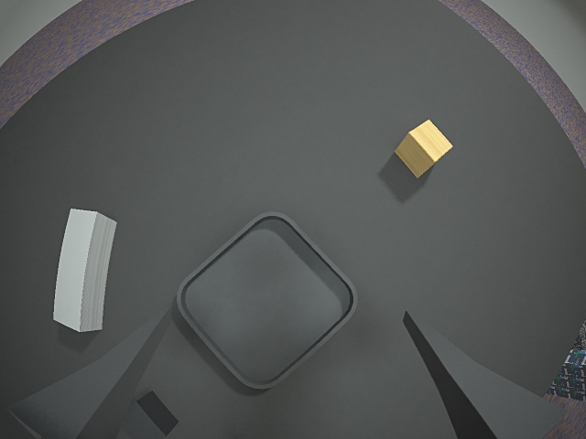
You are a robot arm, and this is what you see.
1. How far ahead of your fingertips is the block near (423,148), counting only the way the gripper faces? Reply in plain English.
15.4 cm more.
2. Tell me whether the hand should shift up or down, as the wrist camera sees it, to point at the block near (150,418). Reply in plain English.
Camera frame says down.
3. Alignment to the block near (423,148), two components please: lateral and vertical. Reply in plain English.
Move the gripper 13.8 cm to the right and 7.5 cm up.
